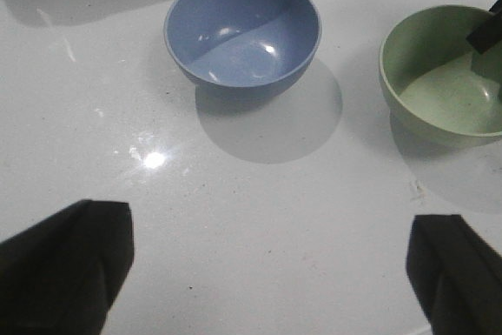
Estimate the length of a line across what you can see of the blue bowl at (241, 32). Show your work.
True size ≈ 13.2 cm
Opposite edges: (165, 36), (320, 36)
Size in pixels = 320 − 165 = 155 px
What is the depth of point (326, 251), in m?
0.33
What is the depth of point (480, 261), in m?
0.09
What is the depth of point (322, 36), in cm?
43.9
